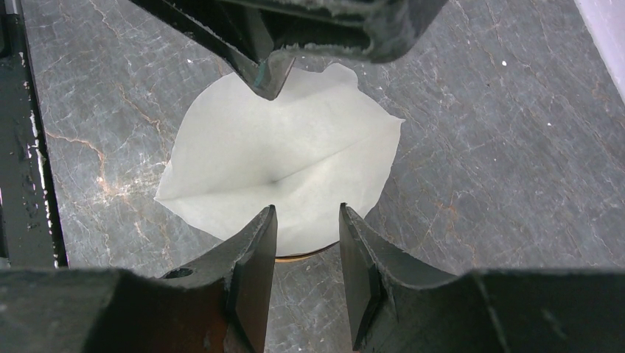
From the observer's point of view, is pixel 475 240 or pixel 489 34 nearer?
pixel 475 240

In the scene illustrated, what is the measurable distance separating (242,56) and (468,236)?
0.339 meters

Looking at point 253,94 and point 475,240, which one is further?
point 475,240

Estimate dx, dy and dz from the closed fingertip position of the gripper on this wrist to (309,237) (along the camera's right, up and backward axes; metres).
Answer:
(0.001, -0.017, -0.032)

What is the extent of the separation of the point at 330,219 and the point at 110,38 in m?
0.347

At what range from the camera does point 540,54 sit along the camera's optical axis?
428mm

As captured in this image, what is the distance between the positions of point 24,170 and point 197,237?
18.6cm

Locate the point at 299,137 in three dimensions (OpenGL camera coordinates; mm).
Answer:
(-7, 23, -182)

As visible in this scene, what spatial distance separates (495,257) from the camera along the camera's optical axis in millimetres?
364

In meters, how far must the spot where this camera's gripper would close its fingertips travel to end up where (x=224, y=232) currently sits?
0.046

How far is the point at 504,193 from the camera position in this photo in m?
0.381

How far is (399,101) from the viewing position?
0.387m

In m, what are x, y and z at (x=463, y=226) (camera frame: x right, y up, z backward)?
(0.176, -0.056, -0.366)

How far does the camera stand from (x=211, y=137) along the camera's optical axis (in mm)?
167

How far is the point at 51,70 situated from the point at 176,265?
253mm

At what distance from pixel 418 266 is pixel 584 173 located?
1.489ft

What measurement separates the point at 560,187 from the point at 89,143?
1.799ft

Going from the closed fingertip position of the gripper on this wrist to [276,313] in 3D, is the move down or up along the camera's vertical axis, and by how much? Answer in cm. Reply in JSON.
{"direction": "down", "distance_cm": 12.2}

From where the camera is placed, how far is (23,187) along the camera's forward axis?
316 millimetres

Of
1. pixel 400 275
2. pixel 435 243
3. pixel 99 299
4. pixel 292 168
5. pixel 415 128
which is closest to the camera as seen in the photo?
pixel 99 299

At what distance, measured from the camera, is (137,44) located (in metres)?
0.360

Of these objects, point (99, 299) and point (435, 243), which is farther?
point (435, 243)

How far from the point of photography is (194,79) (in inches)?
14.19

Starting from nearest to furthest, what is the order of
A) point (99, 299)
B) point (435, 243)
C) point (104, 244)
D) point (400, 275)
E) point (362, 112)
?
point (99, 299)
point (400, 275)
point (362, 112)
point (104, 244)
point (435, 243)

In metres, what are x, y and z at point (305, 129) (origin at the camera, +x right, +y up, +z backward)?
(-0.003, 0.027, -0.179)

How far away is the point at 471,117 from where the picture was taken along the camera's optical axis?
39.5cm

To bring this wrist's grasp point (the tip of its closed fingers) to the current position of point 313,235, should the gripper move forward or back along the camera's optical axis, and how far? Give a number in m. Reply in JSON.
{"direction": "forward", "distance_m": 0.032}
